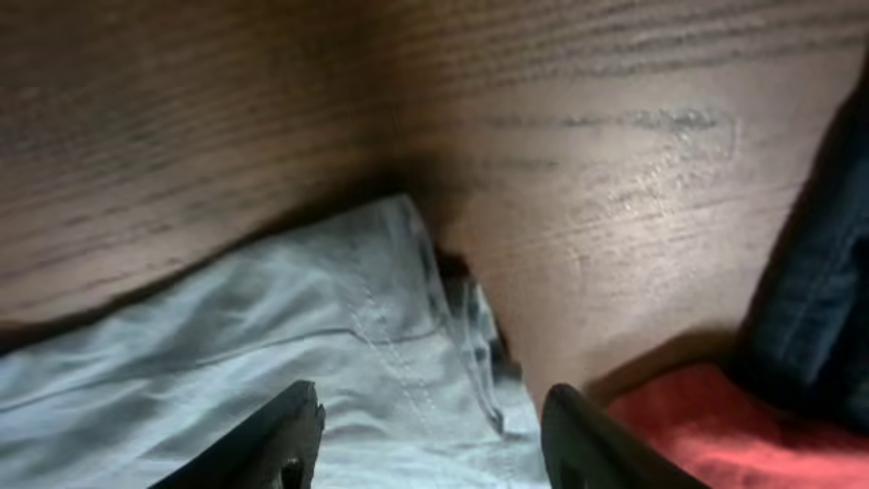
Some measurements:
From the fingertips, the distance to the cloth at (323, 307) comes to 40 millimeters.
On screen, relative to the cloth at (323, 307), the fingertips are lower.
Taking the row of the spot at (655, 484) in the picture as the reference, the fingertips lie above it.
